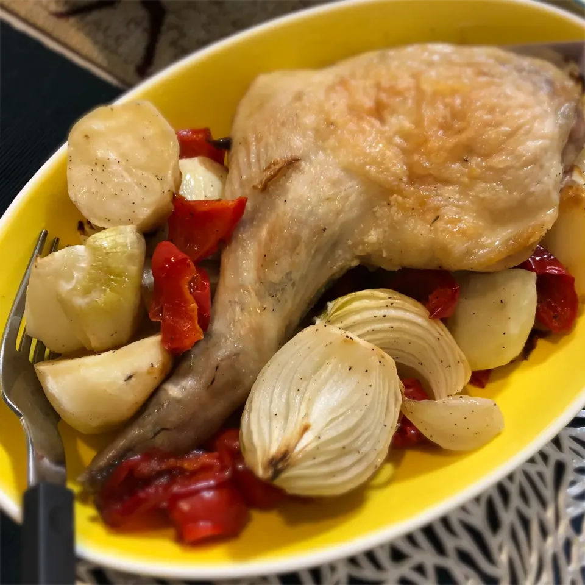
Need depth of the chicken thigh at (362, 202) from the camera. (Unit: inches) 13.3 inches
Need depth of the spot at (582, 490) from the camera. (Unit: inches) 13.7 inches
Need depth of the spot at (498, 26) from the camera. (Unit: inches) 16.5 inches
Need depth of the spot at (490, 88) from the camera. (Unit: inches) 13.7 inches
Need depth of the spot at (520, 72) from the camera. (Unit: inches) 14.0 inches
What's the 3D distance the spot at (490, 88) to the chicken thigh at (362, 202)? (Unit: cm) 6.8 centimetres
